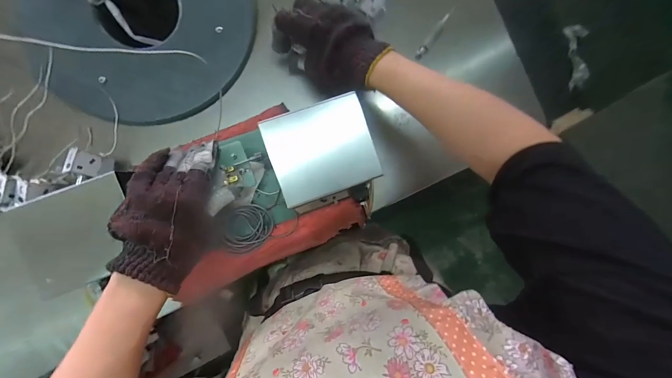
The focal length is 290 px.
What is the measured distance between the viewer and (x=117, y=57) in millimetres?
406

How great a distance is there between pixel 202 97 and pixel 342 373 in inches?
15.98

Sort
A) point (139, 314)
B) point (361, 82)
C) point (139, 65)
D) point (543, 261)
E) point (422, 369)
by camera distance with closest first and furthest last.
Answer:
point (422, 369), point (543, 261), point (139, 314), point (361, 82), point (139, 65)

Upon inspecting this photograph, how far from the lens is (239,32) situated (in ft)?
1.402

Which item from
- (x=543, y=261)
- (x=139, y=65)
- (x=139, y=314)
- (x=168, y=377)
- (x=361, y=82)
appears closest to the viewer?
(x=543, y=261)

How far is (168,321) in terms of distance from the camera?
1.156m

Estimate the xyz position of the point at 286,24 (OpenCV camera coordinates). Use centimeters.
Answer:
(-6.1, -20.3, 35.9)

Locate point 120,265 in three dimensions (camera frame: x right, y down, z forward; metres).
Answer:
(-0.205, 0.073, 0.279)

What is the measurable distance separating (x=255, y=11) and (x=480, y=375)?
0.495 metres

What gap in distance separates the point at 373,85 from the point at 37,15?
483mm

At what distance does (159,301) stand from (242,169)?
0.575 feet

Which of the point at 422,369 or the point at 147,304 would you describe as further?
the point at 147,304

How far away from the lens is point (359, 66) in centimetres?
33.7

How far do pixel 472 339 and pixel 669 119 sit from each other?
112.9 centimetres

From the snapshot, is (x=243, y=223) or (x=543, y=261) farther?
(x=243, y=223)

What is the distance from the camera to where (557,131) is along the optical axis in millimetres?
776

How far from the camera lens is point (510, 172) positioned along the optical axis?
284 mm

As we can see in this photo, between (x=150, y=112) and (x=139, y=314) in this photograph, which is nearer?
(x=139, y=314)

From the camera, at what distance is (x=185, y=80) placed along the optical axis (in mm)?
430

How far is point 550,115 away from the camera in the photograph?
2.447 feet

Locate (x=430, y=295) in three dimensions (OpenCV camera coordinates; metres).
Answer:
(0.095, 0.107, 0.294)

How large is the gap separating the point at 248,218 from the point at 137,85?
0.813 ft

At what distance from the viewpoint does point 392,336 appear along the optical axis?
0.213 meters
